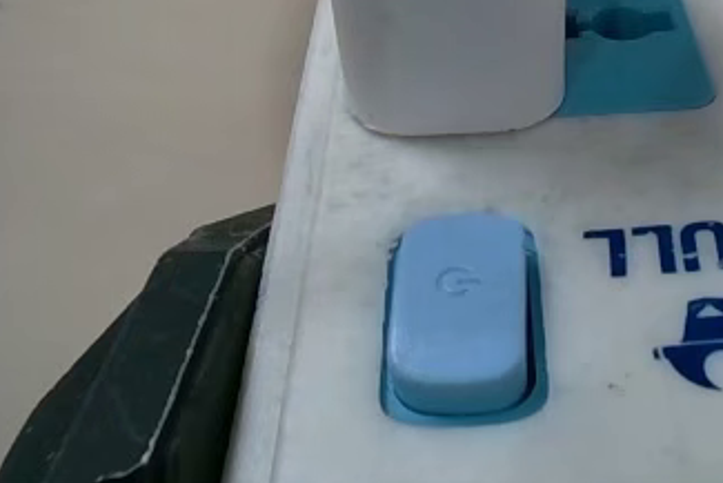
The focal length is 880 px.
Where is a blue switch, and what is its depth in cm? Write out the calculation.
Pixel: (454, 312)
Edges: (390, 316), (526, 311)
Size in the image = √((526 - 390)² + (316 - 311)²) = 136 px
True size ≈ 1.1 cm
Distance = focal length × true size / size in the image = 880 × 1.1 / 136 = 7.1 cm
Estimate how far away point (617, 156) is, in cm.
8.5
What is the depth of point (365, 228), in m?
0.080
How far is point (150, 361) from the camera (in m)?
0.067
